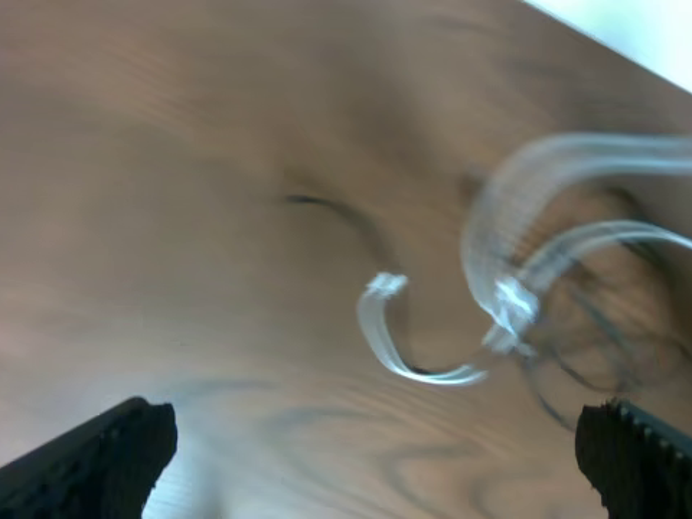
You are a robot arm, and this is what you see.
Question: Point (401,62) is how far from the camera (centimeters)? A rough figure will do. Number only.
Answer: 52

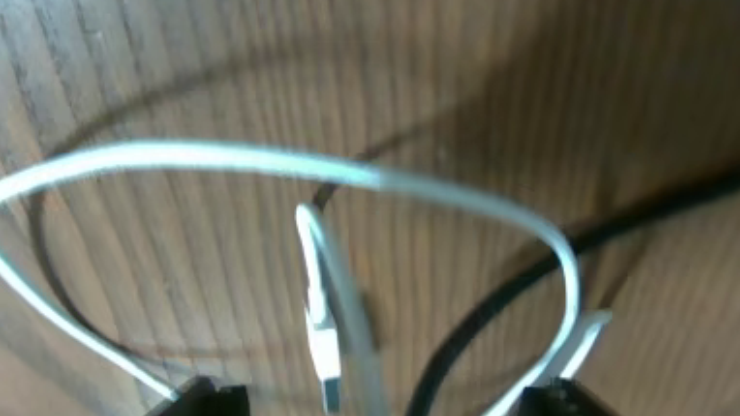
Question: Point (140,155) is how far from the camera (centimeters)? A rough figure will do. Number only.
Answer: 13

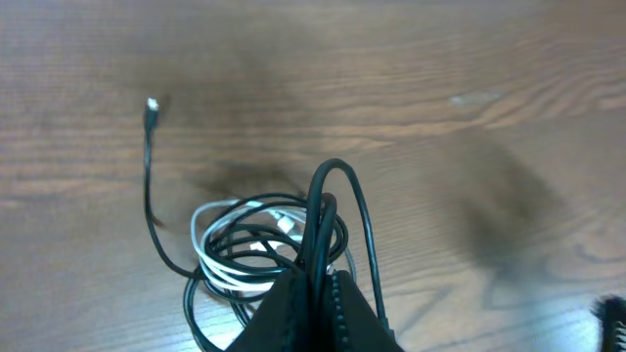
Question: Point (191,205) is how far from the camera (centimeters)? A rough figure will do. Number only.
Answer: 31

